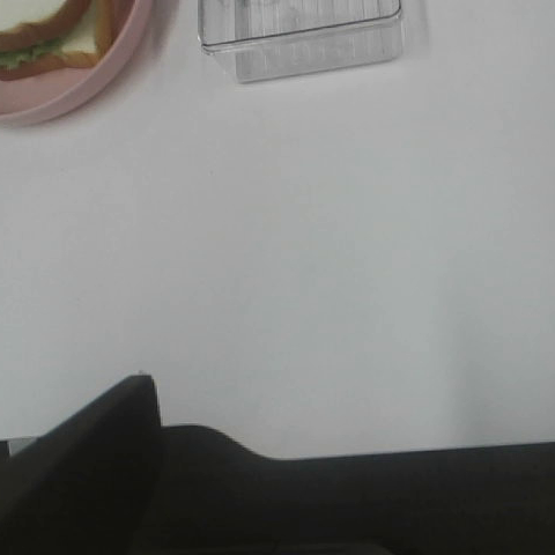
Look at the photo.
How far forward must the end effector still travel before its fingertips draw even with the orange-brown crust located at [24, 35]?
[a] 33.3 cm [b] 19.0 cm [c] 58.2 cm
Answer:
a
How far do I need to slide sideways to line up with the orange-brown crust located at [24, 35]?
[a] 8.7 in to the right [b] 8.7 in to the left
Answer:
b
